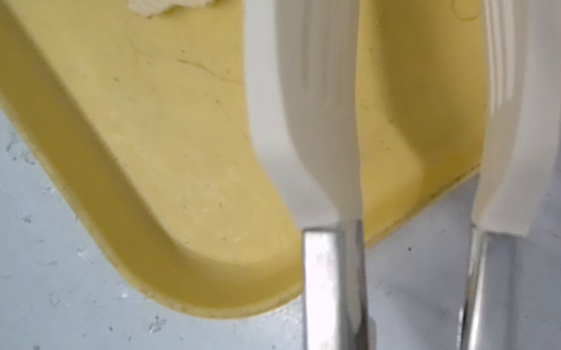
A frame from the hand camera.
pixel 95,230 distance from lens: 0.132 m
pixel 275,271 to pixel 56,90 straight line: 0.073 m
pixel 7,260-pixel 275,271 closer to camera: pixel 275,271
pixel 52,280 camera distance: 0.155 m
pixel 56,90 depth from viewpoint: 0.140 m
depth reading for pixel 461,288: 0.126 m
true distance pixel 7,260 to pixel 96,108: 0.050 m
viewer distance to pixel 96,108: 0.140 m
